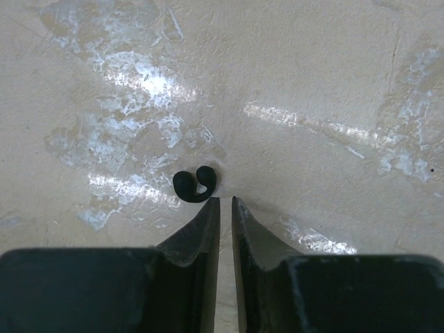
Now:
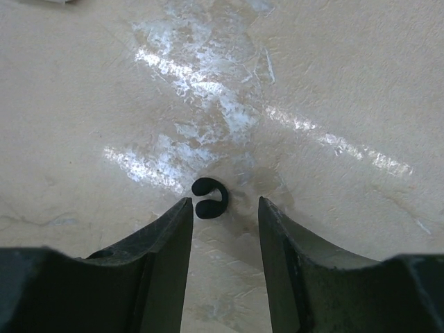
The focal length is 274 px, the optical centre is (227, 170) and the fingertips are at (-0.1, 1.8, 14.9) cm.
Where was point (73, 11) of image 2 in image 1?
out of view
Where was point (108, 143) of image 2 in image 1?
[37, 132]
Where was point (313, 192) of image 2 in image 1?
[242, 140]
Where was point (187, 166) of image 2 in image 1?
[117, 139]
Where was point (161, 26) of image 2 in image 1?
[65, 5]
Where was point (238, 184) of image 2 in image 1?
[168, 146]
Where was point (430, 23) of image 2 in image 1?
out of view
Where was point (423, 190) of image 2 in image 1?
[347, 115]
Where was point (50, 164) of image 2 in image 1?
out of view
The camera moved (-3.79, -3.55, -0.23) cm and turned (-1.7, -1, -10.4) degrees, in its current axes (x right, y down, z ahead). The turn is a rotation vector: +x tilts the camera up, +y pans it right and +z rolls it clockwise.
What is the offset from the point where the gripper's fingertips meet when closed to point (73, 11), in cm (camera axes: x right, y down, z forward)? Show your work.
In image 1: out of view, so can't triangulate
Depth ≈ 18.5 cm
Right of the camera ≈ -10.6 cm
Down from the camera ≈ -10.9 cm
From the fingertips = (right, down, depth) - fingertips = (-10.6, -10.9, 18.5) - (-0.1, 1.8, 14.9) = (-10.5, -12.7, 3.6) cm
Would closing now pinch that exact spot? no
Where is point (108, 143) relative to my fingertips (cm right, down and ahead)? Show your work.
In image 1: (37, 132)
Lens distortion: small
With the camera's turn undone = (37, 132) rotated by (1.7, 1, 10.4) degrees = (53, 91)
Parallax in x = 53 - 108 = -55 px
Pixels from centre = 53 - 227 = -174 px
Depth = (focal length · move right - pixels from centre · move ahead) / parallax = (274 · (-3.79) - (-174) · (-0.23)) / (-55) = (-1038.46 - 40.02) / (-55) = -1078.48 / (-55) = 19.6 cm
Right of the camera = (x - centre x) · depth / focal length = (108 - 227) · 19.6 / 274 = -8.5 cm
Down from the camera = (y - centre y) · depth / focal length = (143 - 170) · 19.6 / 274 = -1.9 cm
From the fingertips = (right, down, depth) - fingertips = (-8.5, -1.9, 19.6) - (-0.1, 1.8, 14.9) = (-8.4, -3.7, 4.7) cm
Would closing now pinch that exact spot? no
